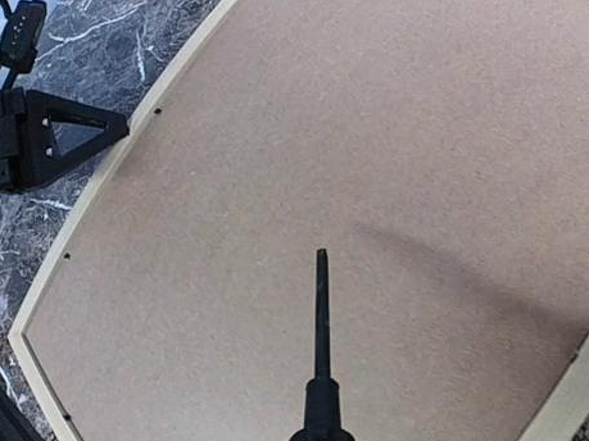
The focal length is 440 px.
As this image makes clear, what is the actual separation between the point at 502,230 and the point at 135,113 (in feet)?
0.981

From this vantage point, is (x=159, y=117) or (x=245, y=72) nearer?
(x=245, y=72)

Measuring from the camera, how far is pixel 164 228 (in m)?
0.292

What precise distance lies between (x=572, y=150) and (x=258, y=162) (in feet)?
0.600

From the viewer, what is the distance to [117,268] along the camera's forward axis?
0.992ft

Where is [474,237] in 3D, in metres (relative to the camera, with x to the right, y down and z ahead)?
(0.086, 0.008, 0.199)

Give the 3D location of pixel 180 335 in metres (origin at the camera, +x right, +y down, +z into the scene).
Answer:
(-0.071, 0.070, 0.258)

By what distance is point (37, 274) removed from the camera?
0.350 m

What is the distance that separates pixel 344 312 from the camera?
0.216 meters

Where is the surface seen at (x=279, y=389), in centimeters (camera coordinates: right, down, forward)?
(-0.9, 8.8, 21.8)

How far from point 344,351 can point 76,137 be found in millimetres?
271

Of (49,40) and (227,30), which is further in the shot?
(49,40)

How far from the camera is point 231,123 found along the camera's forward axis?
0.970ft

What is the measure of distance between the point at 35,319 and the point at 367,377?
29.8cm

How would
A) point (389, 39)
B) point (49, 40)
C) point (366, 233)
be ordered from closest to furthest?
point (366, 233), point (389, 39), point (49, 40)

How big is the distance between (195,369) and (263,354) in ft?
0.156

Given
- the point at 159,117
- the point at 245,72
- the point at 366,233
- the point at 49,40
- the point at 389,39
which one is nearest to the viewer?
the point at 366,233

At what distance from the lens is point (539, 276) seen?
179 millimetres

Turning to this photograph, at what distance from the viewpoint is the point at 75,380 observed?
0.291m

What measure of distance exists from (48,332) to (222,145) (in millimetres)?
215

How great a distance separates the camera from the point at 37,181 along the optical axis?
0.838 ft

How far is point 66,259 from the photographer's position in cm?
33.6

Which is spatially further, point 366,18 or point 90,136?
point 90,136
